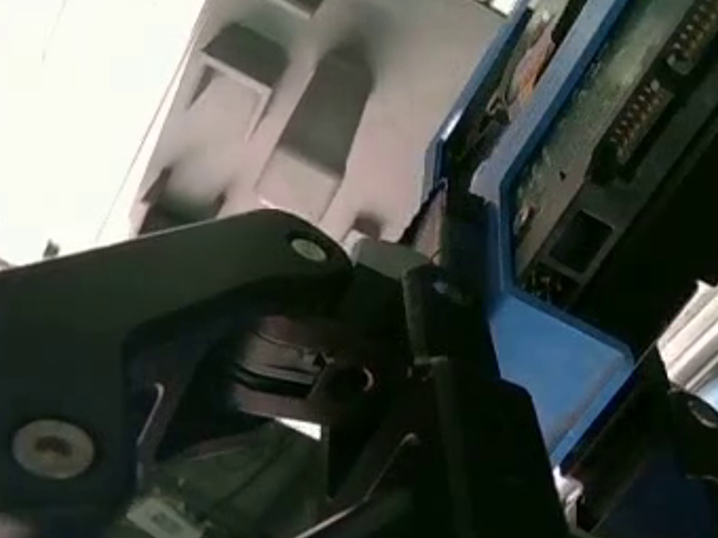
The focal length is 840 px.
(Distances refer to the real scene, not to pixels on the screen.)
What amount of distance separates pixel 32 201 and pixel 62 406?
0.49 m

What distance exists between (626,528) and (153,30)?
0.42 meters

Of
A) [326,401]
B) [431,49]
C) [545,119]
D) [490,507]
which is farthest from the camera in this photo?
[431,49]

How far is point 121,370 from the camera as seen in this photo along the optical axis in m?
0.08

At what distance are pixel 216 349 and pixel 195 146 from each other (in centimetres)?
39.9

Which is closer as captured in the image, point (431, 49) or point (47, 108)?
point (431, 49)

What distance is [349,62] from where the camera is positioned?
45.5cm

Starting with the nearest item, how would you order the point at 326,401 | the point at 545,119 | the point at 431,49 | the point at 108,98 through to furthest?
the point at 326,401, the point at 545,119, the point at 431,49, the point at 108,98

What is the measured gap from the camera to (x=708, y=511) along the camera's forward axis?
97mm

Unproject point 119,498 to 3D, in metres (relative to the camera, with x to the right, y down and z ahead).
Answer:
(-0.020, 0.019, 0.071)

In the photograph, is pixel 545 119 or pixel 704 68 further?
pixel 545 119

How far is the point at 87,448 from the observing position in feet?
0.24

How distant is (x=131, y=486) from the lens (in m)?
0.07

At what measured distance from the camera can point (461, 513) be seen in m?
0.08

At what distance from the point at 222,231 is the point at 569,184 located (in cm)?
5.6

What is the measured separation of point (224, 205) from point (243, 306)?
16.22 inches

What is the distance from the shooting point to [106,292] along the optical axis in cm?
9.2

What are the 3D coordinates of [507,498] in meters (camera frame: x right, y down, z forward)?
(0.014, 0.022, 0.080)

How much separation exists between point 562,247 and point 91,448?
0.08 metres

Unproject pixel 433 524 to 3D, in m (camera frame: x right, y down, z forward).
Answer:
(0.007, 0.025, 0.079)

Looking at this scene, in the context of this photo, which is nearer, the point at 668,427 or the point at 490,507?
the point at 490,507

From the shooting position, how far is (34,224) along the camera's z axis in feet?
1.78

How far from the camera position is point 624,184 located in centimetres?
12.4
